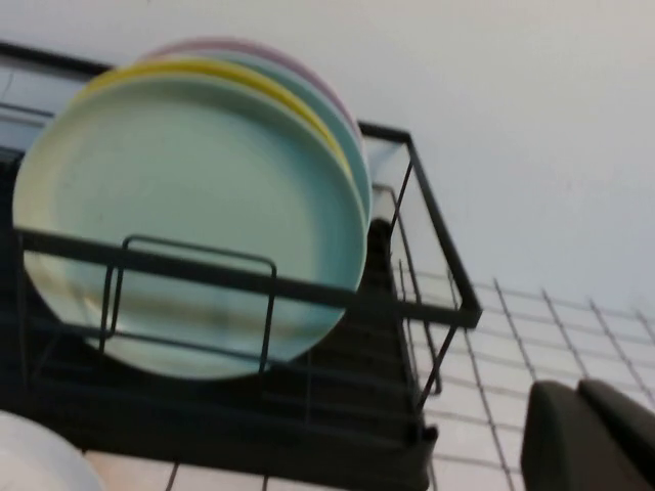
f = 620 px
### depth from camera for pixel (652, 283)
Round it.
54 cm.

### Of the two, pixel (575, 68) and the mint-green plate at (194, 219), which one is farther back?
Pixel (575, 68).

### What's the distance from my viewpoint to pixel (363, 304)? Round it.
27 cm.

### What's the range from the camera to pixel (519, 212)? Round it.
51 cm.

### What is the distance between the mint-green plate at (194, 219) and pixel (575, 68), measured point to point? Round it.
30 cm.

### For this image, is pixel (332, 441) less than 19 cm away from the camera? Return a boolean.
False

